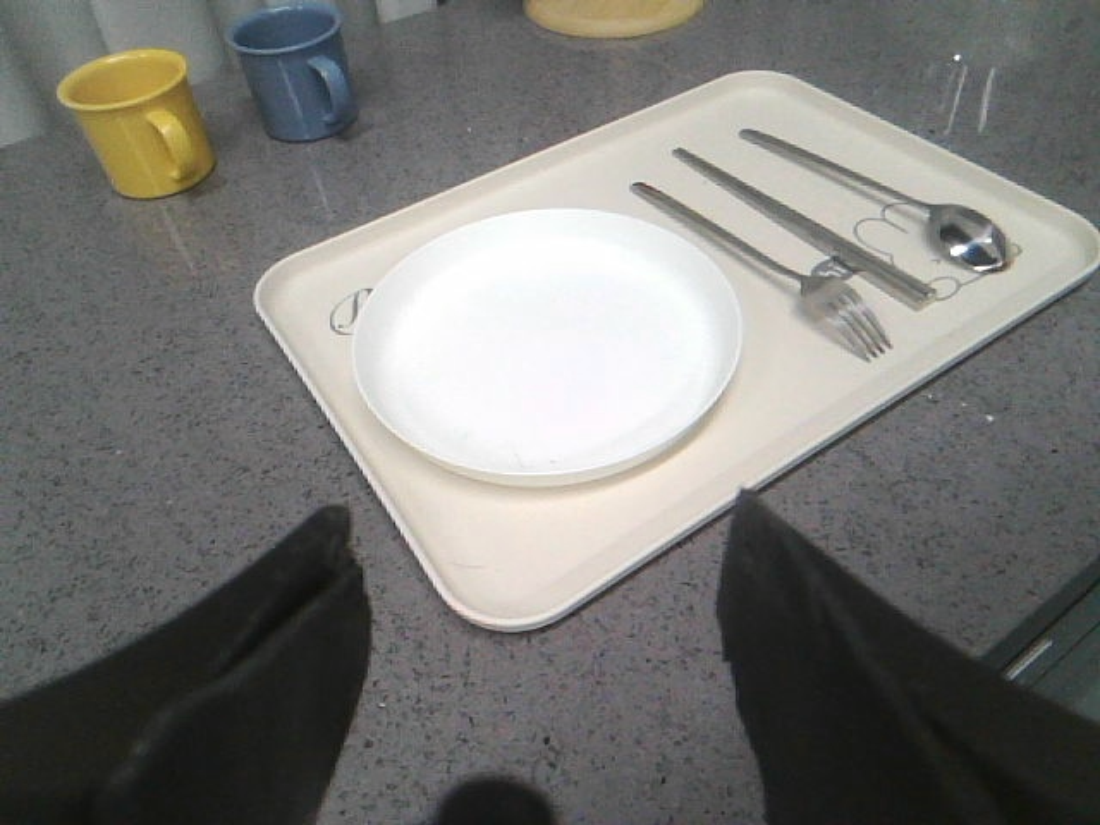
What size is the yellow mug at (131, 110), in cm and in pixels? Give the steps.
True size ≈ 9.1 cm
Edge pixels: (114, 54), (157, 196)
Size in the image = √((157 − 114)² + (196 − 54)²) = 148 px
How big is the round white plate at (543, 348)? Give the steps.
True size ≈ 17.9 cm
Edge pixels: (354, 348), (739, 348)
Size in the image = 739 − 354 = 385 px
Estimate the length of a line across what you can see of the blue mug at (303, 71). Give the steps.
True size ≈ 6.7 cm
Edge pixels: (247, 81), (345, 64)
Size in the image = √((345 − 247)² + (81 − 64)²) = 99 px
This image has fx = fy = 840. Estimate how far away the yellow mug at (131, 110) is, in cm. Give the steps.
Distance from the camera = focal length × true size ÷ size in the image = 840 × 9.1 ÷ 148 = 51.6 cm
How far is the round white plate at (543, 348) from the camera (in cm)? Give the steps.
Distance from the camera = focal length × true size ÷ size in the image = 840 × 17.9 ÷ 385 = 39.1 cm
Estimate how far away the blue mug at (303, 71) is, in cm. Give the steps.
Distance from the camera = focal length × true size ÷ size in the image = 840 × 6.7 ÷ 99 = 56.8 cm
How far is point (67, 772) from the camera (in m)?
0.060
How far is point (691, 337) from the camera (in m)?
0.404
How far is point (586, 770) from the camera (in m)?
0.275
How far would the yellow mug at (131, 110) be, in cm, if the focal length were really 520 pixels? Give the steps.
Distance from the camera = focal length × true size ÷ size in the image = 520 × 9.1 ÷ 148 = 32.0 cm
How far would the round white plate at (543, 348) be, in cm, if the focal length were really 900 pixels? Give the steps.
Distance from the camera = focal length × true size ÷ size in the image = 900 × 17.9 ÷ 385 = 41.8 cm
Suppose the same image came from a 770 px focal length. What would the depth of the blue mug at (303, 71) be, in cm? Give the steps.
Distance from the camera = focal length × true size ÷ size in the image = 770 × 6.7 ÷ 99 = 52.1 cm
